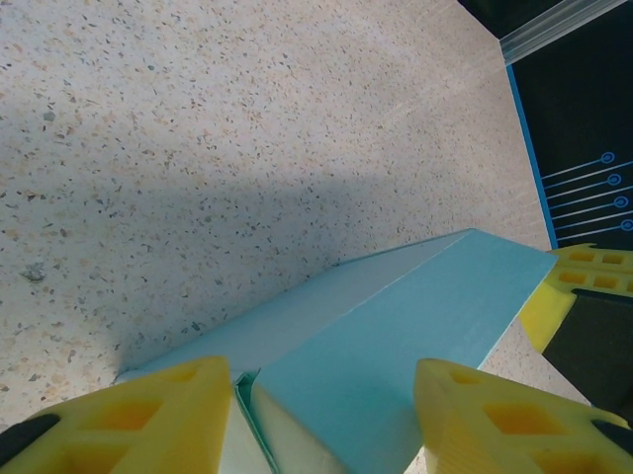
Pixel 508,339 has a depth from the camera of 418 mm.
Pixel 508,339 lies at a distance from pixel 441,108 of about 272 mm.
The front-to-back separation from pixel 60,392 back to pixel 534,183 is 459 mm.
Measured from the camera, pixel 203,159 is 220 mm away.
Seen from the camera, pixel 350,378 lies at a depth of 102 mm.
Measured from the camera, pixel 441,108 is 449 mm away.
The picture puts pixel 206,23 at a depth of 245 mm.
